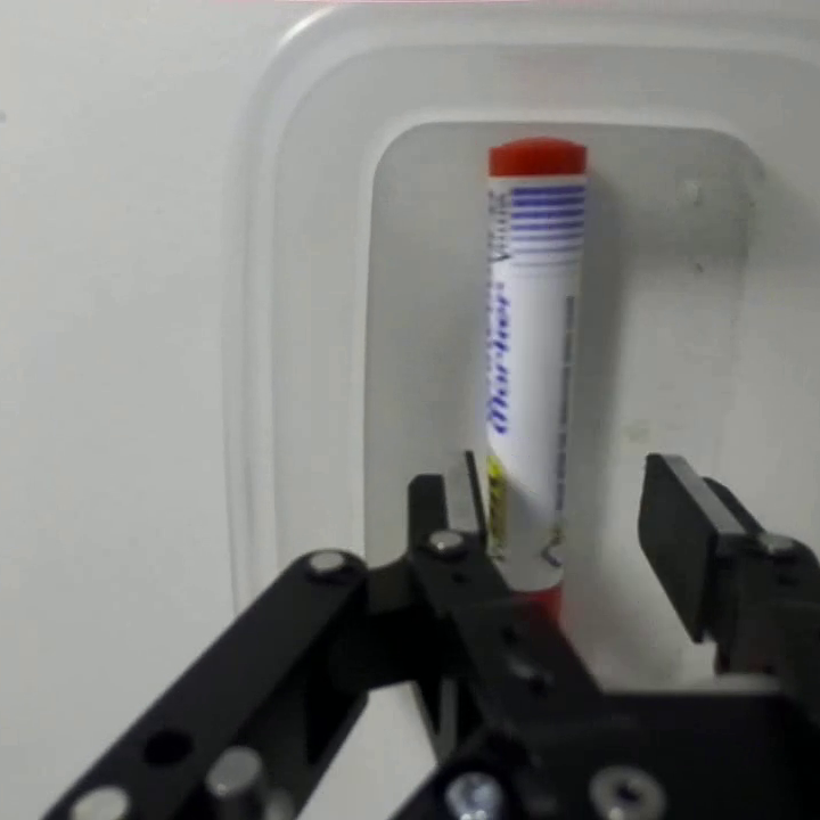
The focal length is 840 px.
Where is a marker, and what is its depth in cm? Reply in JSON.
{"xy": [539, 166], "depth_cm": 15.7}
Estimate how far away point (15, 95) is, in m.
0.195
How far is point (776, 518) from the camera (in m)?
0.204
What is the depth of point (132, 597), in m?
0.234
